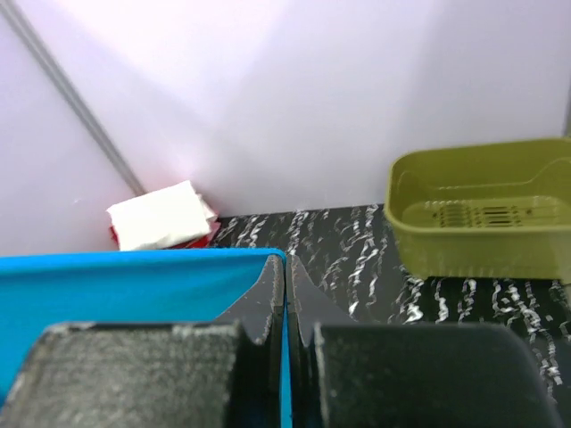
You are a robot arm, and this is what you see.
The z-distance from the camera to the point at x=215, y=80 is 849 millimetres.
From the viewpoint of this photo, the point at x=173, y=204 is 1000 millimetres away.
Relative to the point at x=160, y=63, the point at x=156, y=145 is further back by 186 millimetres.
